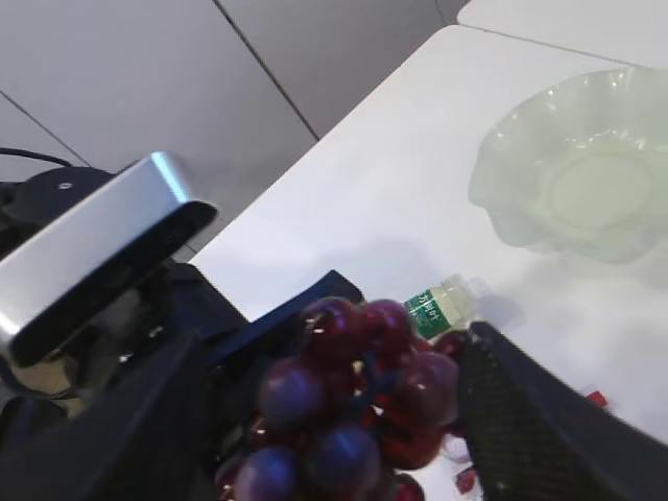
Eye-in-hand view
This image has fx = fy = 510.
Prompt: More than 290 millimetres between the camera and the pale green plate seen at column 586, row 176? Answer yes or no.
Response: Yes.

Prompt: Camera-to-pixel column 244, row 40 range? (Unit: mm)
Response: 1036 millimetres.

Prompt: What is the depth value of the grape seen at column 355, row 385? (Unit: mm)
Response: 144 millimetres.

